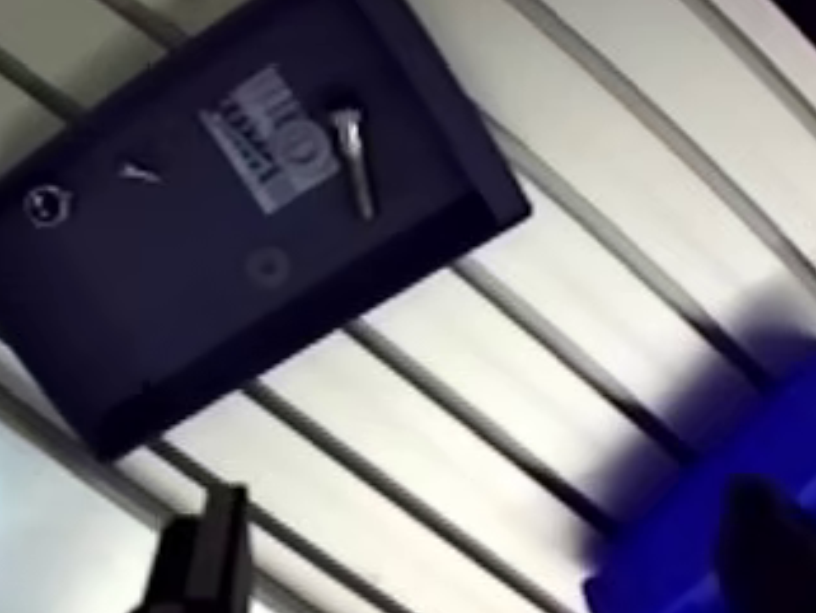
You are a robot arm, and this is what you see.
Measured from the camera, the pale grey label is 15 inches away.
